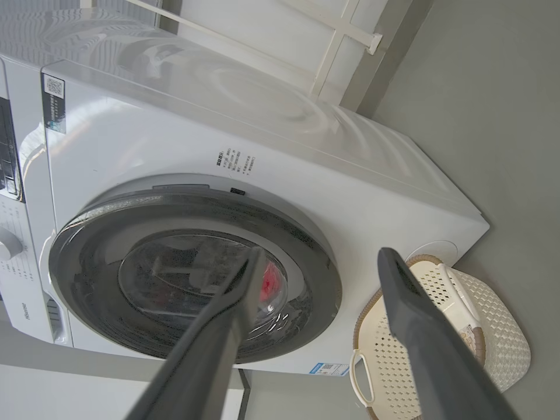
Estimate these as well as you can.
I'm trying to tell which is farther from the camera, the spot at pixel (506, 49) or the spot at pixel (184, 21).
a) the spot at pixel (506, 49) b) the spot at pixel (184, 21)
b
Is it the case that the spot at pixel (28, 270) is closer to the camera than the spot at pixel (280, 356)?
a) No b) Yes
b
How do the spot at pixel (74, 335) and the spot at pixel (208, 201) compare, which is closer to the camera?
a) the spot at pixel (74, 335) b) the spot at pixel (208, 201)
b
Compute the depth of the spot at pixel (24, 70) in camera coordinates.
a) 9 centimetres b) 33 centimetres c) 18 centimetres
b
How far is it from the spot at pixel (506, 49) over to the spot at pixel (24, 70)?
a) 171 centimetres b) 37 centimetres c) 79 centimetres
c
